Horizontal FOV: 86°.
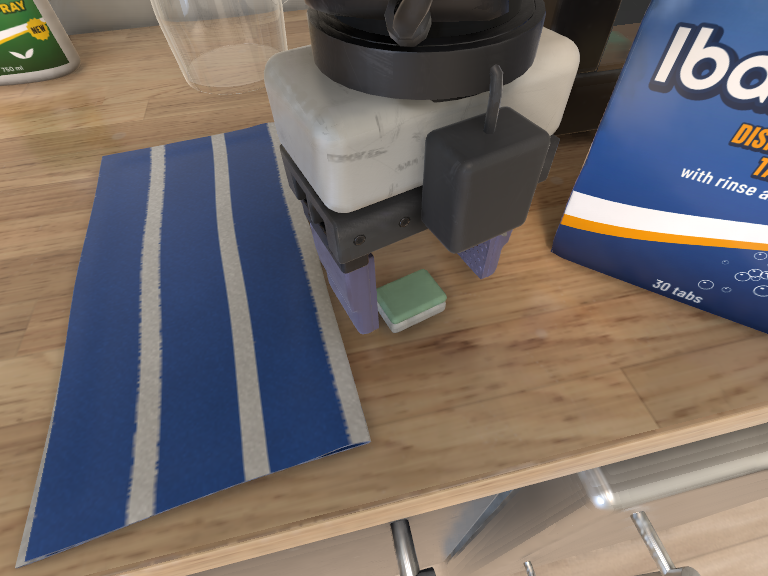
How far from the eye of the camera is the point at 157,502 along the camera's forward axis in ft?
0.586

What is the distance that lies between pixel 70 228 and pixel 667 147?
371mm

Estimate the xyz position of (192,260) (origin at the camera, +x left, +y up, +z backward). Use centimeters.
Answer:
(12.6, 1.8, -27.0)

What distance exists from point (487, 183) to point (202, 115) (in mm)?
366

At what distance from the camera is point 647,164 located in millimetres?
198

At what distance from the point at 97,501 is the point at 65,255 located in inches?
6.96

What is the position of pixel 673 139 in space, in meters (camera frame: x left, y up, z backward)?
(-0.130, 0.067, -0.185)

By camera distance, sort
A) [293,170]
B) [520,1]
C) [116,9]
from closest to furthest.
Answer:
[520,1], [293,170], [116,9]

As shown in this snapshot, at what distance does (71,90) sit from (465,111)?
491 mm

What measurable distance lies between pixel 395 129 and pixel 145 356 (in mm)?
192

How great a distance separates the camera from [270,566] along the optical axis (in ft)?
1.316

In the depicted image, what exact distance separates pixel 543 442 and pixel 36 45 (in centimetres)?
57.9

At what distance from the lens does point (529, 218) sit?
0.290m

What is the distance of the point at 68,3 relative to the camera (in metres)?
0.503

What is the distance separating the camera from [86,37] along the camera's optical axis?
0.521m

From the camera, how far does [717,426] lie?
0.688ft

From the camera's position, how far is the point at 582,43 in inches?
10.78

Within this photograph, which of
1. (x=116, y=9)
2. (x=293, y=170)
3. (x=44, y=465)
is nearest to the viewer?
(x=293, y=170)

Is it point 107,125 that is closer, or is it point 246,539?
point 246,539

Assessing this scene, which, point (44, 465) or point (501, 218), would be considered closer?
point (501, 218)

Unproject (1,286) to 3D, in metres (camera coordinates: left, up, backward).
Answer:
(0.244, 0.001, -0.263)

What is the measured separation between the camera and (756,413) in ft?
0.678

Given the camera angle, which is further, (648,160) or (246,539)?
(648,160)
